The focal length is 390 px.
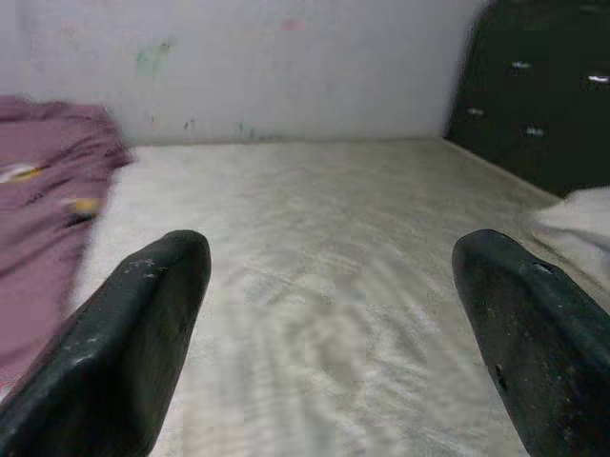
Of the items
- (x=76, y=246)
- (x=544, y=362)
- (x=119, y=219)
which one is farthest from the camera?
(x=119, y=219)

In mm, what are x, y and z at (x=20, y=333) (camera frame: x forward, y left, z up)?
(541, 398, -148)

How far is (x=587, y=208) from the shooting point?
0.84 meters

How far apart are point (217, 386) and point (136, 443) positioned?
499mm

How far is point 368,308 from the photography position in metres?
0.68

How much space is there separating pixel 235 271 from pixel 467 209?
0.66 metres

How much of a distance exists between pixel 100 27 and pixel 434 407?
48.47 inches

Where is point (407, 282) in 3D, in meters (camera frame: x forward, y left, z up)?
(0.752, -0.195, -0.106)

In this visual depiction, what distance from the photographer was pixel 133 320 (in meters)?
0.06

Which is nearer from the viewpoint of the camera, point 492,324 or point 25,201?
point 492,324

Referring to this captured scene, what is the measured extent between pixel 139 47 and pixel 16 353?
93.9 centimetres

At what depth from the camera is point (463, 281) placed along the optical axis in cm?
10.0

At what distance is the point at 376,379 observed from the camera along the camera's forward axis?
1.811 feet

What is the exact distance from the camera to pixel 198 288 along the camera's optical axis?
0.10 meters

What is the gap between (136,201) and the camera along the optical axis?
0.93m

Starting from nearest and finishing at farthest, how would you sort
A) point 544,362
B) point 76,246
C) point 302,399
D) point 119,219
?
point 544,362 < point 302,399 < point 76,246 < point 119,219

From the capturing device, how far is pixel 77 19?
1.06m

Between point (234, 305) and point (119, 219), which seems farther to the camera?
point (119, 219)

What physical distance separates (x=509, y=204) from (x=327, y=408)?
873 mm

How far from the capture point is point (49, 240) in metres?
0.73

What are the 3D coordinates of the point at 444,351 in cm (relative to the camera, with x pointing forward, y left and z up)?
(60.7, -21.6, -19.5)

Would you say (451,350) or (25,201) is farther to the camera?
(25,201)

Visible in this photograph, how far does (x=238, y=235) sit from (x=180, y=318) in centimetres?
76.7
